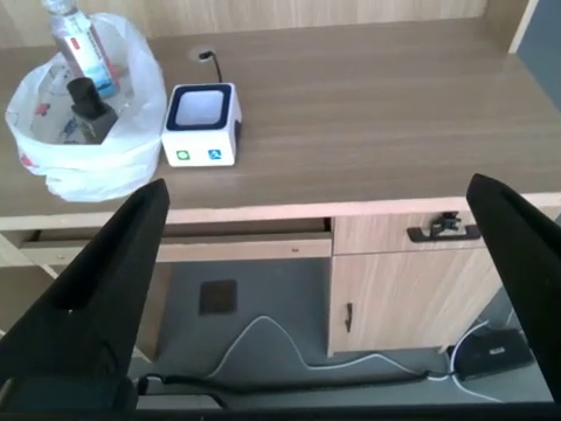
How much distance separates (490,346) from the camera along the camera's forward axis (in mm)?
1121

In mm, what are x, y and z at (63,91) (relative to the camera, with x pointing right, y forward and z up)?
(-364, 643, 200)

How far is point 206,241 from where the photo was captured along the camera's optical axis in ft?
1.94

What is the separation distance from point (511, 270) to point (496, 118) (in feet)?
1.90

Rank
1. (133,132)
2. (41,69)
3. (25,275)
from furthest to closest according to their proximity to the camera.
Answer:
(25,275) → (41,69) → (133,132)

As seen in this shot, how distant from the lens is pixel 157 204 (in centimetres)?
10.9

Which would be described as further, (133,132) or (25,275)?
(25,275)

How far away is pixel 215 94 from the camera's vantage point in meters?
0.55

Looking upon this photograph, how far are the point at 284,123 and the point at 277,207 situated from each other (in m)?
0.17

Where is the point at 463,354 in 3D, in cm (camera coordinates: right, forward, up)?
(53.6, 110.7, -42.3)

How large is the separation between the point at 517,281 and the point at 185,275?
1221 millimetres

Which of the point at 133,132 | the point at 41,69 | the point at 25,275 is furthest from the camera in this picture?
the point at 25,275

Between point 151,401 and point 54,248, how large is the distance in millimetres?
629

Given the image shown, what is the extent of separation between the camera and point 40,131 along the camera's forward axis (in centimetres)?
57.0

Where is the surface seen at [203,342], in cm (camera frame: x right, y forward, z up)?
(-22.3, 111.9, -38.3)

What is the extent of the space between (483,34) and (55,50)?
2.825ft

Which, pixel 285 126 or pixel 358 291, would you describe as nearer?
pixel 285 126

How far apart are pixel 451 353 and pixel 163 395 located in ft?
2.71

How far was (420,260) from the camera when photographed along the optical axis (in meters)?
0.65

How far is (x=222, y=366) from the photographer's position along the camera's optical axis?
3.533ft

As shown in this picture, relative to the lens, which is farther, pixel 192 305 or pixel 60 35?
pixel 192 305

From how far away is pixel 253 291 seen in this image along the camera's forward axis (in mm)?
1192

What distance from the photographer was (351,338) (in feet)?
3.12
